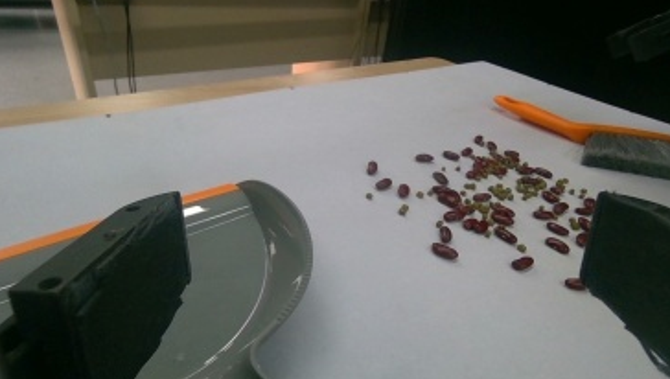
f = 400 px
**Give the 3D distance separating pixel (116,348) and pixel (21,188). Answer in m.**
~0.265 metres

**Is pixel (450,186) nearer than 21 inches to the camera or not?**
yes

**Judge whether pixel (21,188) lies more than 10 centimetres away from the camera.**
yes

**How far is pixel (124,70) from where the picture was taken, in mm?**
~1398 millimetres

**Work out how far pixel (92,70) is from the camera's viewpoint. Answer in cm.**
~135.9 centimetres

